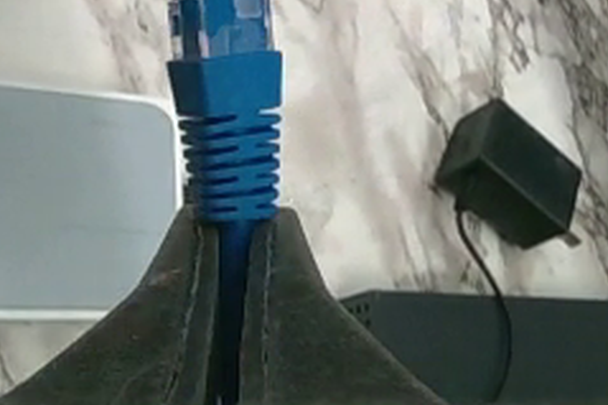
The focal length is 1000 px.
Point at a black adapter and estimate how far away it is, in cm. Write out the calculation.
Location: (502, 171)
Endpoints: (453, 128), (567, 230)
Size in the image = √((567 − 453)² + (230 − 128)²) = 153 px
Actual size ≈ 5.8 cm
Distance from the camera = focal length × actual size ÷ size in the image = 1000 × 5.8 ÷ 153 = 37.9 cm
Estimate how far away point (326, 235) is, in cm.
35.9
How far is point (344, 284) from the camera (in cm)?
35.6
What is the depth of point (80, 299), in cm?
28.3
